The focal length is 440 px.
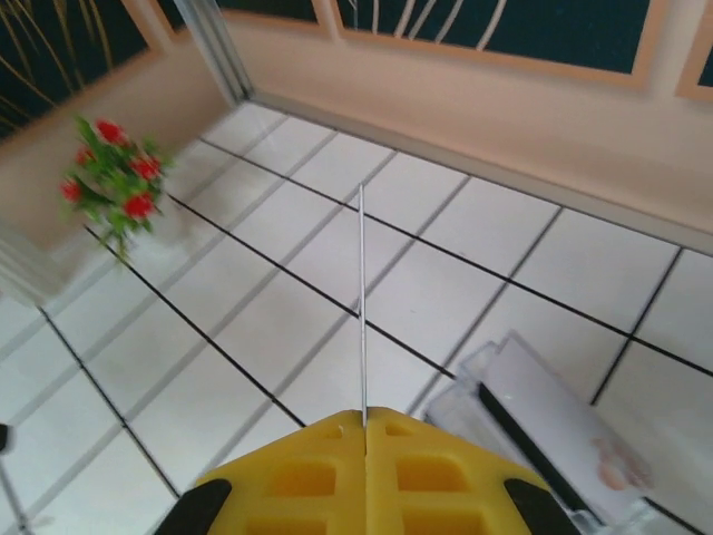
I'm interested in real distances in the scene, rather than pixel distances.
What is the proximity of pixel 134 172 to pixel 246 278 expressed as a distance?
0.154 meters

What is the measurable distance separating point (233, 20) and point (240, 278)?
0.412 metres

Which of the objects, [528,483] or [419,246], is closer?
[528,483]

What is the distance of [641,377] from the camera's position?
12.00 inches

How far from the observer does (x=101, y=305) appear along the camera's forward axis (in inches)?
19.12

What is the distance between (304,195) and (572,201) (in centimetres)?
28.2

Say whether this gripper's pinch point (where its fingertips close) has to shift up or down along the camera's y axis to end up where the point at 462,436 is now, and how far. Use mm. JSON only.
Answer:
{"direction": "down", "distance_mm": 55}

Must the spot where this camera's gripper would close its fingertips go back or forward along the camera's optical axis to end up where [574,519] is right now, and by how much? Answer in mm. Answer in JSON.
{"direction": "forward", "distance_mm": 110}

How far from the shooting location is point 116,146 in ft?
1.389

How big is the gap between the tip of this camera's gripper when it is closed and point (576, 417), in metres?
0.152

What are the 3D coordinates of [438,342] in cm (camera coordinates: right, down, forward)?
(6.7, 5.8, 36.0)

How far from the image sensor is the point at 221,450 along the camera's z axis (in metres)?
0.350

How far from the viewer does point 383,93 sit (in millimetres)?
524

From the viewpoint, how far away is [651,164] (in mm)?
364

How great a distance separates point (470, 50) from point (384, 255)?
8.11 inches

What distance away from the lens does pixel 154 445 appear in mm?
367

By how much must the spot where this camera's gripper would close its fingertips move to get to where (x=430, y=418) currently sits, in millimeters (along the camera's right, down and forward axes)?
(40, 49, 157)

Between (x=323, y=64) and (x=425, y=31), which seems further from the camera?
(x=323, y=64)

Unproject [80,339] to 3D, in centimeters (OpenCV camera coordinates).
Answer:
(-29.2, 7.1, 46.3)

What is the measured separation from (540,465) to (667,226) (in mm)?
266

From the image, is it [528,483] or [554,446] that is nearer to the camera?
[528,483]

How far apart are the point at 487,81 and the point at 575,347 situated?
0.840 ft

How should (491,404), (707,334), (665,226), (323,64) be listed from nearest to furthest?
(491,404)
(707,334)
(665,226)
(323,64)

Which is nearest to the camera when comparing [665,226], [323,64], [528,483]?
[528,483]

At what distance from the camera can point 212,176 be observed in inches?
22.99

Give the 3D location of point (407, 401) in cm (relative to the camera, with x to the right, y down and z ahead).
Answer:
(3.9, 9.9, 33.7)

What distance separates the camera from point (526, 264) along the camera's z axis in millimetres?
382
